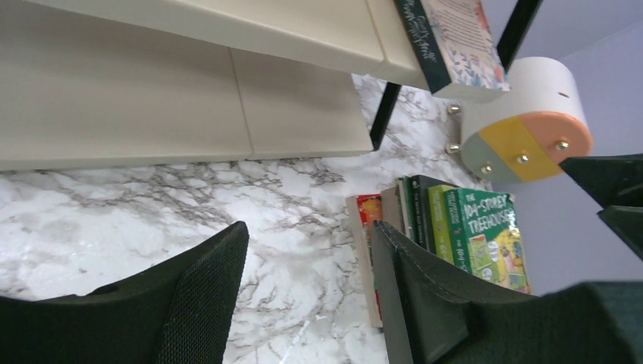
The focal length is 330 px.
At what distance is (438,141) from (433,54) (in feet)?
1.723

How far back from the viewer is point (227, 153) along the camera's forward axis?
379mm

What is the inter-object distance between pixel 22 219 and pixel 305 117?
328 mm

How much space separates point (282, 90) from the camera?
45.8 centimetres

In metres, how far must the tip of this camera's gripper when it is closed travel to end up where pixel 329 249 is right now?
0.334

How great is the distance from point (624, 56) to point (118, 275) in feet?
3.476

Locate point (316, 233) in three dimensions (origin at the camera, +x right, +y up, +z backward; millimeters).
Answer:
(-11, -67, -467)

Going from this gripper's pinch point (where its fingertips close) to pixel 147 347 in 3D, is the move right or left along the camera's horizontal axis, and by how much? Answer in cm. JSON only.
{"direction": "left", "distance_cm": 2.7}

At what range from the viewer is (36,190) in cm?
28.2

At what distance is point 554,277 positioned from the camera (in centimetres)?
79.5

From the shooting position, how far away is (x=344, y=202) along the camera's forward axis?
51.9 cm

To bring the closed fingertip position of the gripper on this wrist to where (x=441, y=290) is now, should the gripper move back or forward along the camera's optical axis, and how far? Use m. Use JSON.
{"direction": "back", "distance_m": 0.078}

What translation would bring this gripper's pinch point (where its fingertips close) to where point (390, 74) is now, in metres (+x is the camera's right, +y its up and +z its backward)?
(0.061, 0.110, -0.120)

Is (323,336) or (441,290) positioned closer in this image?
(441,290)

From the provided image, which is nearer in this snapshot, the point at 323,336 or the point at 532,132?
the point at 323,336

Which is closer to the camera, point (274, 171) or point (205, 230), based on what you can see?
point (205, 230)

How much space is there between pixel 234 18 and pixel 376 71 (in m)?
0.127

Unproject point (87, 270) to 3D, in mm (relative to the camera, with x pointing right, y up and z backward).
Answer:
(-212, -75, -291)

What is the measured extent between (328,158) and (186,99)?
0.230m

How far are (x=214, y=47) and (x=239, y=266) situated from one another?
355mm

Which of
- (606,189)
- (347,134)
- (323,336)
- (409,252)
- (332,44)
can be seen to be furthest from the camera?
(347,134)

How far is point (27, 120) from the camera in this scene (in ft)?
0.879

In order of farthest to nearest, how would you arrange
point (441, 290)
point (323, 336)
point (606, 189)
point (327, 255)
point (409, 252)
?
point (327, 255)
point (323, 336)
point (606, 189)
point (409, 252)
point (441, 290)

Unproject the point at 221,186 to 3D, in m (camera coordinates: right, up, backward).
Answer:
(-0.124, 0.000, -0.393)

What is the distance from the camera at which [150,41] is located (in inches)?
13.92

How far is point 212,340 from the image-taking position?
3.91 inches

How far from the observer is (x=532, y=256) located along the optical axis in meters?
0.838
